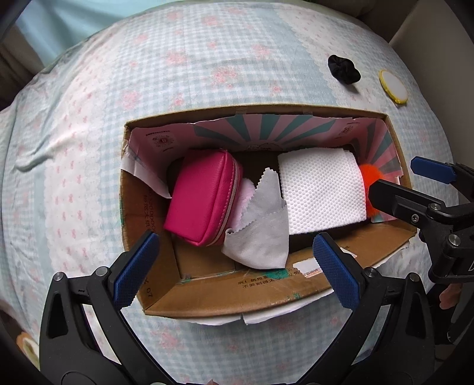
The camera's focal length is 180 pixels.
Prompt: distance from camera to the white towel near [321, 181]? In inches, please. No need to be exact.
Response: 8 inches

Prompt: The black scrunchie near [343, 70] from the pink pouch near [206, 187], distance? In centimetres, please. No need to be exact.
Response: 36 centimetres

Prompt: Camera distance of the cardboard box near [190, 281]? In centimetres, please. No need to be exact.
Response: 19 centimetres

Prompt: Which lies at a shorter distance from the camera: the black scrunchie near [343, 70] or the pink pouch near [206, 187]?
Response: The pink pouch

